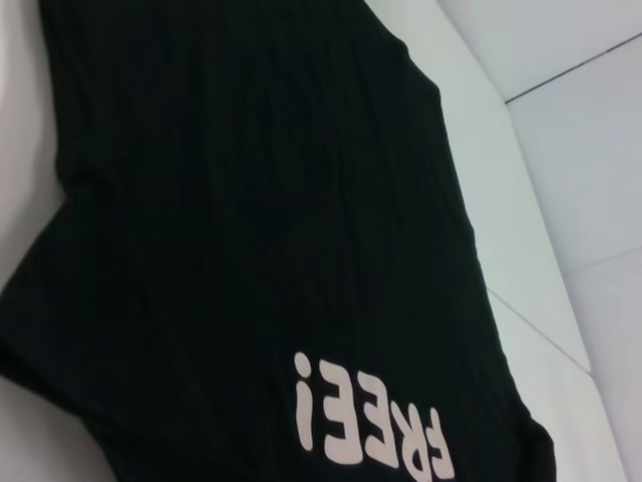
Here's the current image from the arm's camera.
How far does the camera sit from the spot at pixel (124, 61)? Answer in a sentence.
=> The spot at pixel (124, 61) lies at roughly 29.3 centimetres from the camera.
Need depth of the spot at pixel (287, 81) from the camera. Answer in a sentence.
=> The camera is separated from the spot at pixel (287, 81) by 43.7 centimetres.
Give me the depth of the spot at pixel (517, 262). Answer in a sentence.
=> The spot at pixel (517, 262) is at a depth of 82.6 centimetres.
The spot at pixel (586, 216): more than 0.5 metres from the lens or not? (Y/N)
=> Y
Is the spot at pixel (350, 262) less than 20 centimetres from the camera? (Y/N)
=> N
